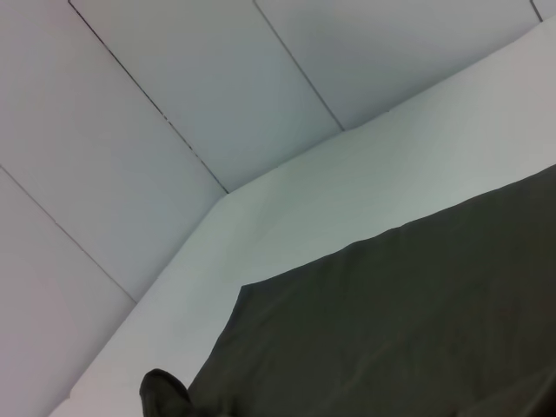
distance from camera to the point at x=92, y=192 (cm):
105.7
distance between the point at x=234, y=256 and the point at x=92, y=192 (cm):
35.6
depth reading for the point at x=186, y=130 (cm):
123.7
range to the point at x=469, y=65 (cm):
89.5
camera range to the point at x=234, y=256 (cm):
89.7
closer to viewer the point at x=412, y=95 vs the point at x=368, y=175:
point at x=368, y=175
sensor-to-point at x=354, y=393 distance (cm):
42.2
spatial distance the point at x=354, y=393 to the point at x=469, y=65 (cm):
66.6
